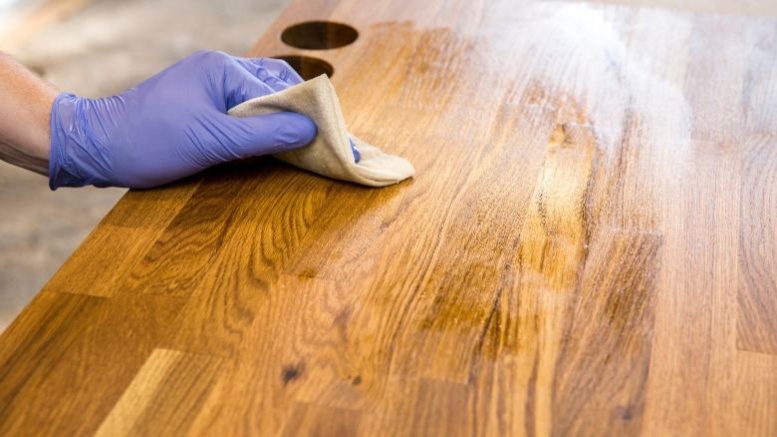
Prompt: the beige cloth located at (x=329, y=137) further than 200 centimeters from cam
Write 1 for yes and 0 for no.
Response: 0

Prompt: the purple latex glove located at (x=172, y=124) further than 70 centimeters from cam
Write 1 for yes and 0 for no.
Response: 1

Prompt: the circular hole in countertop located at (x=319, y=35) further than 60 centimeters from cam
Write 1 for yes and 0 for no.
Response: 1

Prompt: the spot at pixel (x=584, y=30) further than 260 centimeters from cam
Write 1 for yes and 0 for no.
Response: 0

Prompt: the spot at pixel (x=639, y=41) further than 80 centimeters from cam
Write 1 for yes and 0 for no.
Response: 1

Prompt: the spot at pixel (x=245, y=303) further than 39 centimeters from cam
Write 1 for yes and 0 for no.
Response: 1

